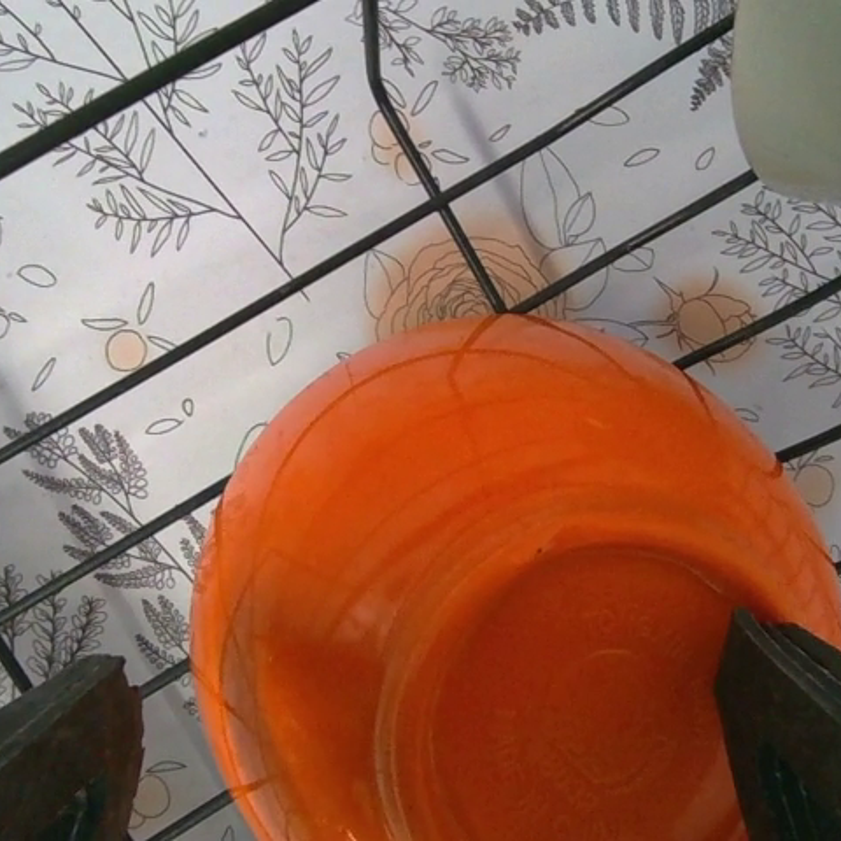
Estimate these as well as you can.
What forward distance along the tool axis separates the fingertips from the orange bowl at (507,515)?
approximately 8 mm
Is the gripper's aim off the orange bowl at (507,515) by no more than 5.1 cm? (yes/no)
yes
